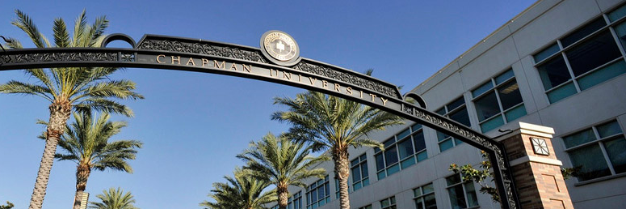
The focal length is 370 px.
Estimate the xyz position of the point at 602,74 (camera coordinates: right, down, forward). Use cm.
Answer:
(977, -99, 1238)

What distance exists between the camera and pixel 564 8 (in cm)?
1380

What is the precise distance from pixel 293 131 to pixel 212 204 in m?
21.4

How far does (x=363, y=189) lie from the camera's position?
2563 cm

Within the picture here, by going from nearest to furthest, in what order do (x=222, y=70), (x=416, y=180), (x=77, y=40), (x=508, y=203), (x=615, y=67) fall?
(x=222, y=70)
(x=508, y=203)
(x=615, y=67)
(x=77, y=40)
(x=416, y=180)

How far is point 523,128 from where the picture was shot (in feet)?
21.4

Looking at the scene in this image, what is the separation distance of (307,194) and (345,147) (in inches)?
716

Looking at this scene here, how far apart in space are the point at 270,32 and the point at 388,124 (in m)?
14.5

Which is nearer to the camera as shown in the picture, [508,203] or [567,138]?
[508,203]

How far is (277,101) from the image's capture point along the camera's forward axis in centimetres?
1886

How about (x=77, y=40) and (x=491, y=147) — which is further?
(x=77, y=40)

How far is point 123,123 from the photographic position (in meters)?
23.0

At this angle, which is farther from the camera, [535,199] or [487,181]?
[487,181]

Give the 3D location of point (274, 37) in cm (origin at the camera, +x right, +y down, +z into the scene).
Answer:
(-51, -88, 486)

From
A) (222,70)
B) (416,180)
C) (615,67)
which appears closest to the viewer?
(222,70)

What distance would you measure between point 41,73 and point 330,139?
13.1 meters

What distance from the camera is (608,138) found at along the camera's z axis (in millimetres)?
11892

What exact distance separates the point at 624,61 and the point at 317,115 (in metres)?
12.2

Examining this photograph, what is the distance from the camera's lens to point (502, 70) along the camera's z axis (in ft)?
52.4

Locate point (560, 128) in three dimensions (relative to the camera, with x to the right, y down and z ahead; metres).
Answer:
(8.89, 0.86, 13.23)

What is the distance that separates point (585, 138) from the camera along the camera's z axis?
41.2 ft

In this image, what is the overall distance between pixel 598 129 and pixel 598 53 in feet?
8.62

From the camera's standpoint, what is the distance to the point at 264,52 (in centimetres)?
473
